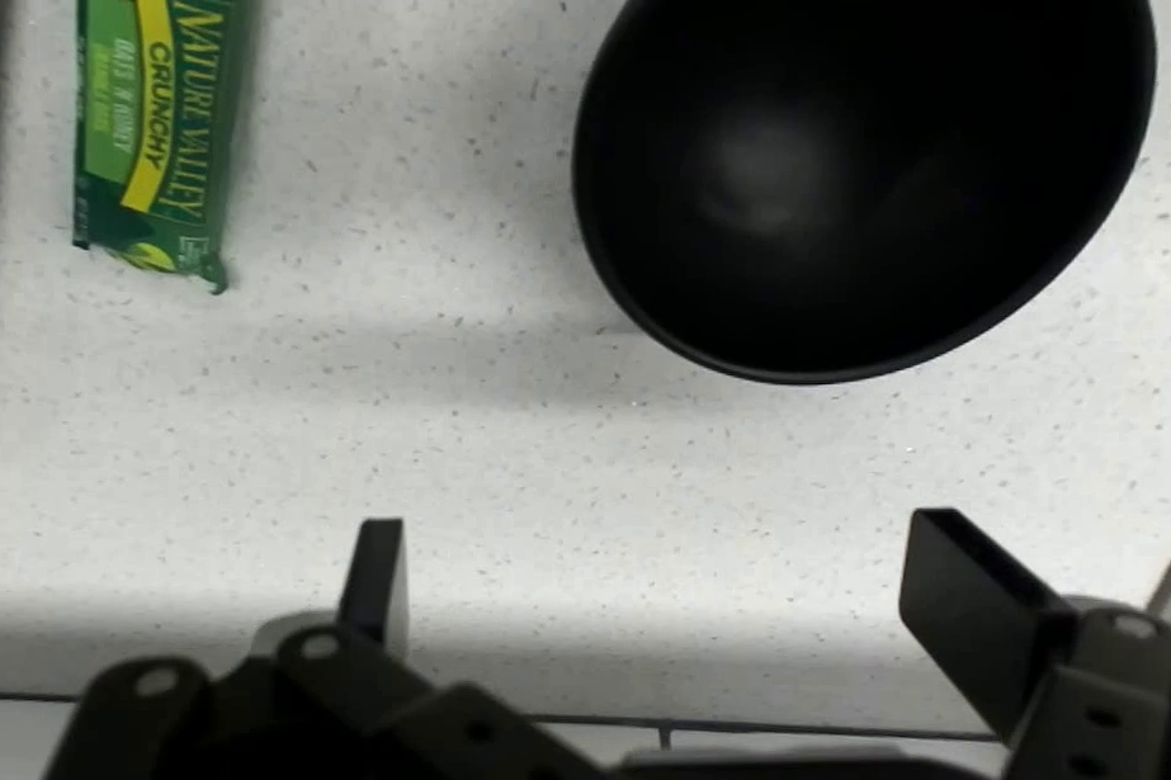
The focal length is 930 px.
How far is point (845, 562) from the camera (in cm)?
37.9
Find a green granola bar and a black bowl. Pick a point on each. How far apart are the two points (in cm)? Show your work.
Green granola bar: pixel (160, 46), depth ≈ 23.8 cm
Black bowl: pixel (854, 156), depth ≈ 25.7 cm
Offset in the image plane ≈ 18.7 cm
Depth offset = 25.7 − 23.8 = 1.9 cm
Straight-line distance = √(offset in the image plane² + depth offset²) = √(18.7² + 1.9²) = 18.8 cm
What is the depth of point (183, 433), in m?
0.36
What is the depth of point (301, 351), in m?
0.33
